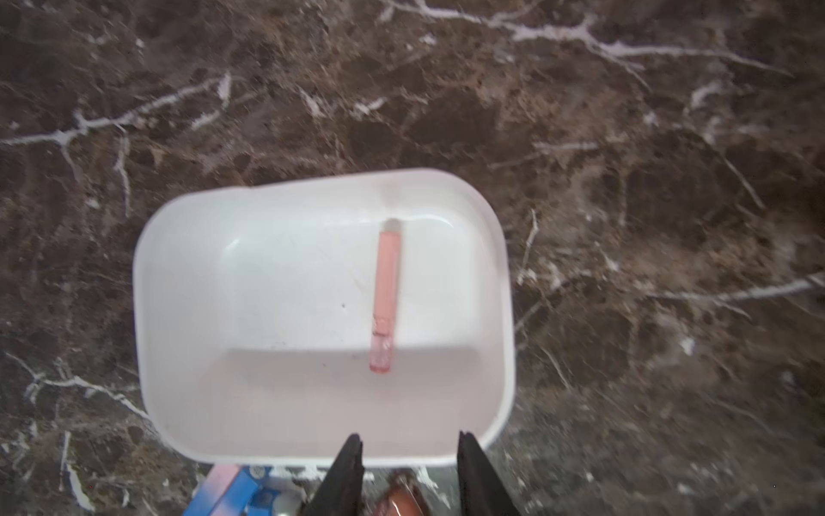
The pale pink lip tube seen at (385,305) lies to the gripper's left.
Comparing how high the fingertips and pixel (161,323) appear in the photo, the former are lower.
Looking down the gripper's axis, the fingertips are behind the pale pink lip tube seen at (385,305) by 13 centimeters.
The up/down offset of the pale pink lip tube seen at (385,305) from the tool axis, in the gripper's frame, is 5 centimeters down.
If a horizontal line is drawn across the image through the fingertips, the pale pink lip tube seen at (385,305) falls above it.
